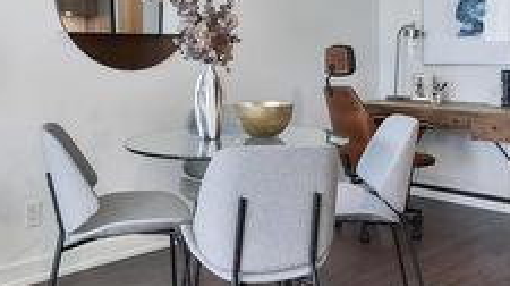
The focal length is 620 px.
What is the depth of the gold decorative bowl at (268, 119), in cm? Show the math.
Endpoints: (236, 114), (293, 114)
Physical size ≈ 23.9 cm
Size in pixels = 293 - 236 = 57 px
Distance = focal length · physical size / size in pixels = 620 · 23.9 / 57 = 260.0 cm
